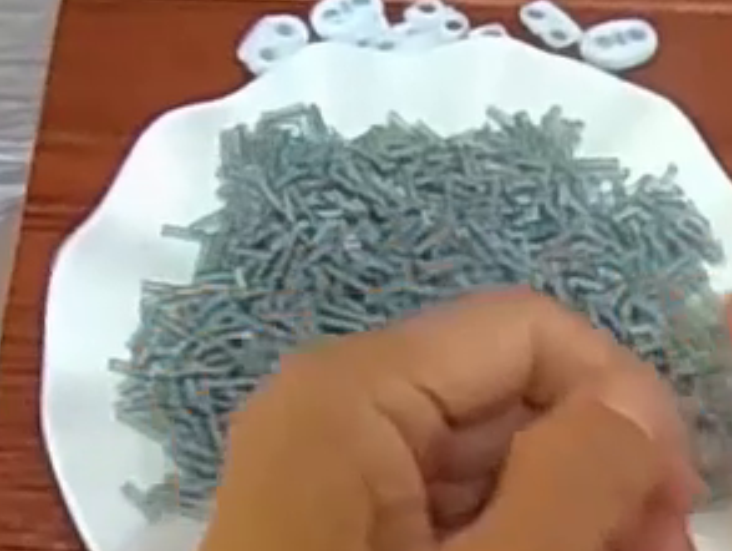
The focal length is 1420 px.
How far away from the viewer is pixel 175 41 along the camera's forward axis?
421 mm

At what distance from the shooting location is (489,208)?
0.374 m

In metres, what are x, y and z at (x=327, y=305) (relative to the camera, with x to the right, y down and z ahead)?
(-0.010, 0.008, 0.359)

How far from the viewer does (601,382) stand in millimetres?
243

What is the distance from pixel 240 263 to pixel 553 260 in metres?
0.080

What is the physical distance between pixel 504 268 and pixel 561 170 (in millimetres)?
33

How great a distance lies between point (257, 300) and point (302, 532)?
0.139m

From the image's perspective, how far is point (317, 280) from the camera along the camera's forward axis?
0.362 metres

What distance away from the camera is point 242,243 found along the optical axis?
0.367 meters

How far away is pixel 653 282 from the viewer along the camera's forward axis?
364mm

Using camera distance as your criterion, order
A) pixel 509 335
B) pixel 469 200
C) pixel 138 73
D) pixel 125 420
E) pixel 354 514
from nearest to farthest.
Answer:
1. pixel 354 514
2. pixel 509 335
3. pixel 125 420
4. pixel 469 200
5. pixel 138 73

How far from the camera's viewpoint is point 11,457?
0.354m

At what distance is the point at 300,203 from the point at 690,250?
0.330ft

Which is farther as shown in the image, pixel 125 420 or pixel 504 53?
pixel 504 53

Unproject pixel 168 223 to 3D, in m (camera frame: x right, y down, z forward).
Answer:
(-0.052, -0.014, 0.372)

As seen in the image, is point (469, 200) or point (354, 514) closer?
point (354, 514)

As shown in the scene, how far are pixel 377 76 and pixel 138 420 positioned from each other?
0.393 ft

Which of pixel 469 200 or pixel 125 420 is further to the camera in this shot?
pixel 469 200

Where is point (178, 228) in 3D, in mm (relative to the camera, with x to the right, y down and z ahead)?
(-49, -12, 372)

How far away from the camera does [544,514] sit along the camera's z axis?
223mm

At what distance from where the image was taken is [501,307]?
0.249 meters

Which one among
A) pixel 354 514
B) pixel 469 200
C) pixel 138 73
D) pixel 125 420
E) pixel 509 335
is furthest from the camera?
pixel 138 73
